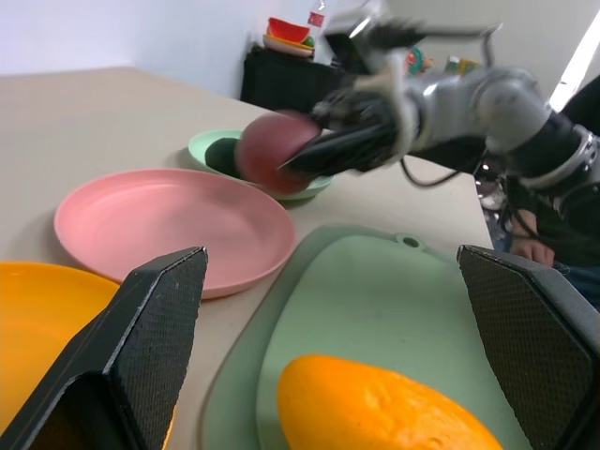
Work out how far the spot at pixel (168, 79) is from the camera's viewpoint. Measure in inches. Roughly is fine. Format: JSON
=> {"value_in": 33}
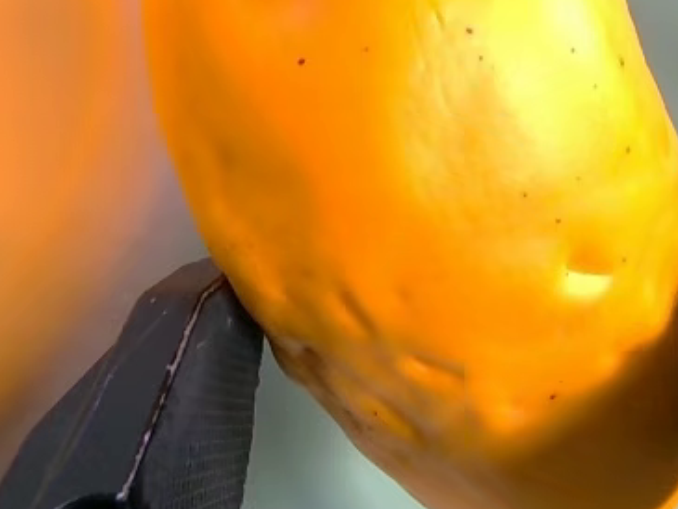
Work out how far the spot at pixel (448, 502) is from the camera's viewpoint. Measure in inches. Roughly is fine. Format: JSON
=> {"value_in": 3}
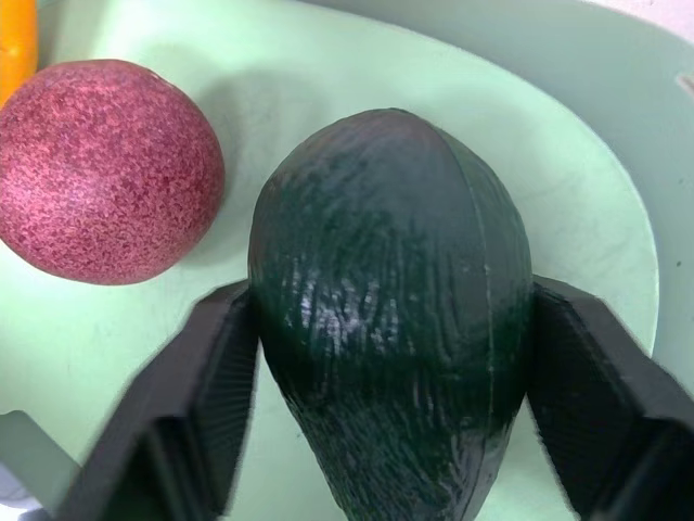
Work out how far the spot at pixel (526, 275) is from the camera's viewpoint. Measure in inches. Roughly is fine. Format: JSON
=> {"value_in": 3}
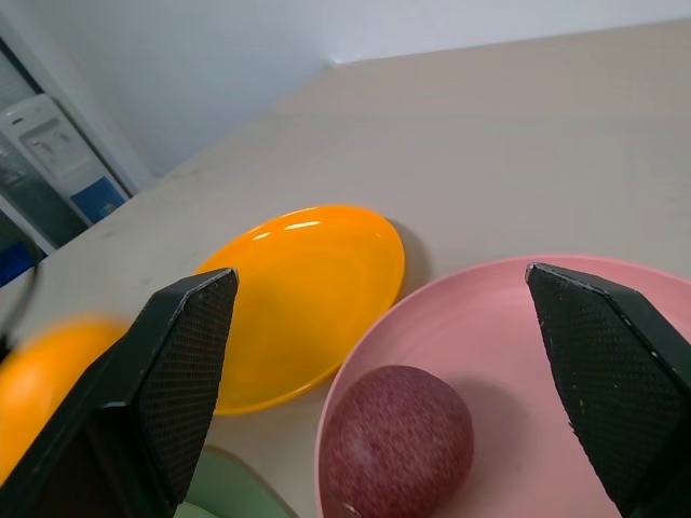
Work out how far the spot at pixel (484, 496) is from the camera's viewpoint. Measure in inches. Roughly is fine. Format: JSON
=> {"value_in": 7}
